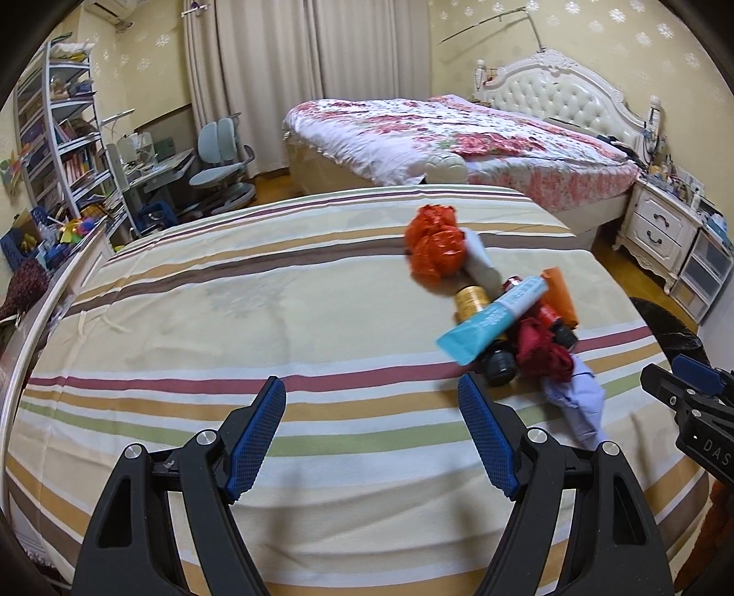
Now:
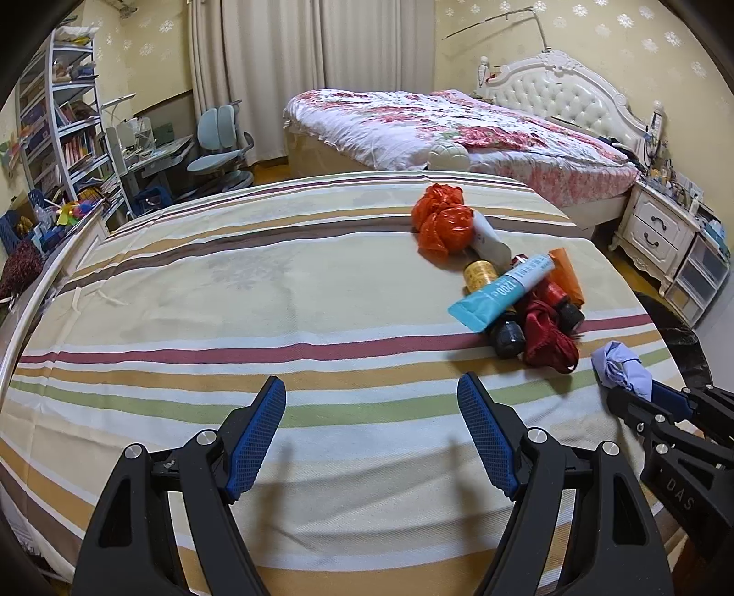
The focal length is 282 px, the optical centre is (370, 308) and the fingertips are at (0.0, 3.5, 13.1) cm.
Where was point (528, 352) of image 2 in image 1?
[521, 377]
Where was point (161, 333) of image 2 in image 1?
[164, 362]
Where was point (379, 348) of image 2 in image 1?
[369, 379]
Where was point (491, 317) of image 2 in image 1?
[479, 348]
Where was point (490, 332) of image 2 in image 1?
[480, 360]
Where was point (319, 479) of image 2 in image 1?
[311, 505]
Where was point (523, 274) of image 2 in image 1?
[514, 301]
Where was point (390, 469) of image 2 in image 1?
[377, 496]
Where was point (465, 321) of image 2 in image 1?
[454, 353]
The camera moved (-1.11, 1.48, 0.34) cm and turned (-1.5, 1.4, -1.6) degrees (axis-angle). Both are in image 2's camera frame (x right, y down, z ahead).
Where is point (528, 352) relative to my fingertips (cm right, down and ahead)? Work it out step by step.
Match in image 1: (521, 377)
Lens distortion: too large to triangulate
Depth ≈ 14.3 cm
Right of the camera ≈ 9.1 cm
Down from the camera ≈ 2.5 cm
Offset = (right, down, depth) - fingertips = (9.1, 2.5, 14.3) - (0.0, 3.5, 13.1) = (9.1, -1.0, 1.2) cm
If I closed now, would that point be between the fingertips? no
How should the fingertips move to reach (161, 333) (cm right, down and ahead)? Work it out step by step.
Match in image 1: (164, 362)
Lens distortion: too large to triangulate
Depth ≈ 17.4 cm
Right of the camera ≈ -16.2 cm
Down from the camera ≈ 2.0 cm
Offset = (right, down, depth) - fingertips = (-16.2, 2.0, 17.4) - (0.0, 3.5, 13.1) = (-16.2, -1.5, 4.3) cm
If I closed now, would that point be between the fingertips? no
